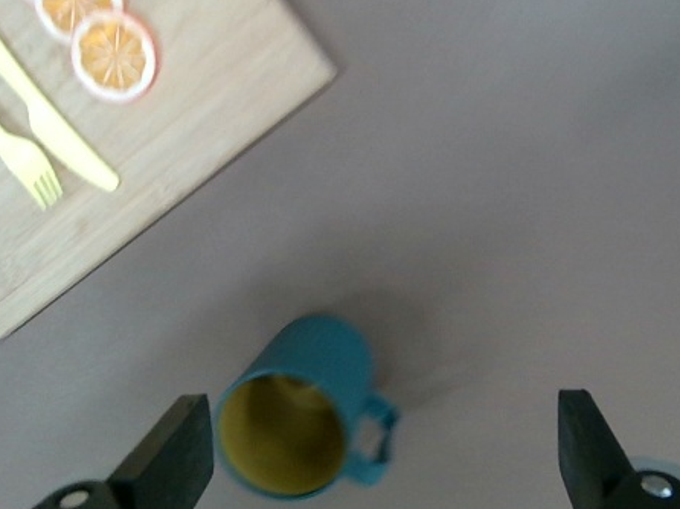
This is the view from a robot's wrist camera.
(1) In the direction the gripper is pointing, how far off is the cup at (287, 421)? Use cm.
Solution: 23.1
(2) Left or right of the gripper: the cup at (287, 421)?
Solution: left
